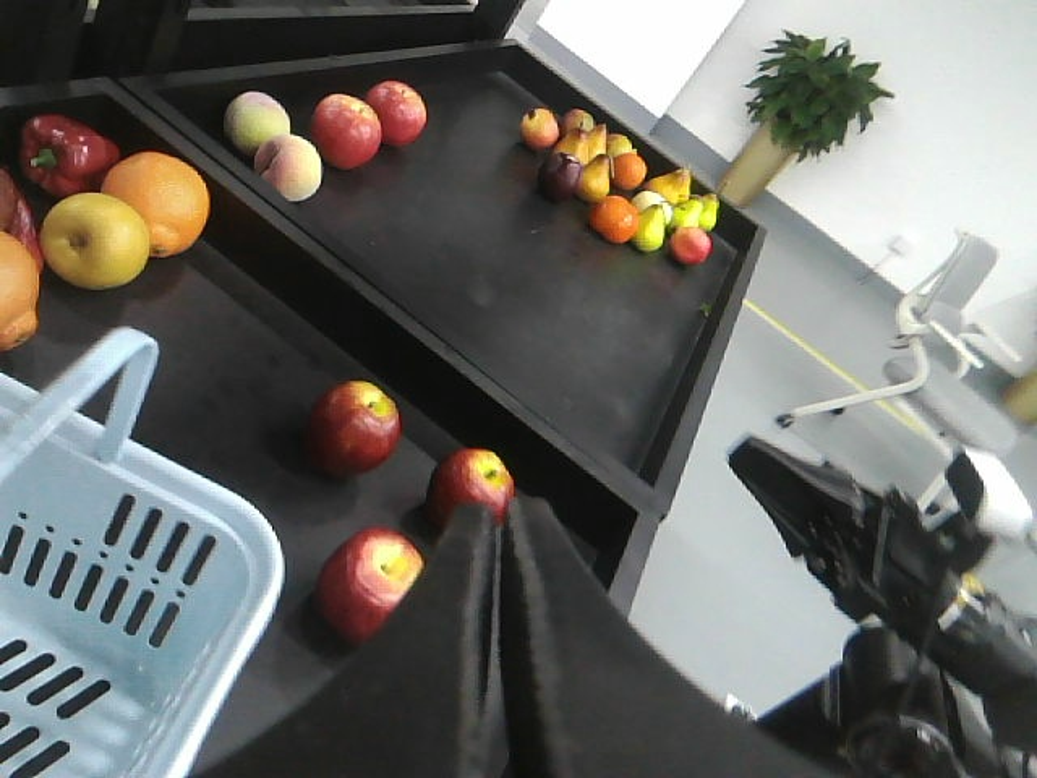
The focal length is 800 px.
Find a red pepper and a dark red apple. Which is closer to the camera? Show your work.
Red pepper: at (67, 158), depth ≈ 73.2 cm
Dark red apple: at (344, 122), depth ≈ 106.0 cm
Comparison: 73.2 < 106.0
Answer: red pepper
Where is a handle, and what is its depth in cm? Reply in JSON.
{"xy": [123, 349], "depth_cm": 36.0}
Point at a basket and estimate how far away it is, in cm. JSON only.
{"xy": [141, 574], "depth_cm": 44.7}
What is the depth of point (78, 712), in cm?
44.9
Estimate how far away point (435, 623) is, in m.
0.082
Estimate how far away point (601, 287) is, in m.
1.310
